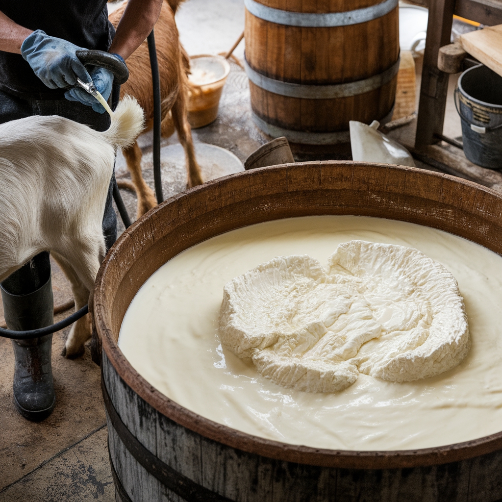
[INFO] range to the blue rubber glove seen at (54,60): 2.1 meters
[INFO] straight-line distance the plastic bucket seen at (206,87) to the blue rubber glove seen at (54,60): 1.6 meters
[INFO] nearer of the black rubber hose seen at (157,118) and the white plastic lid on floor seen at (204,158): The black rubber hose
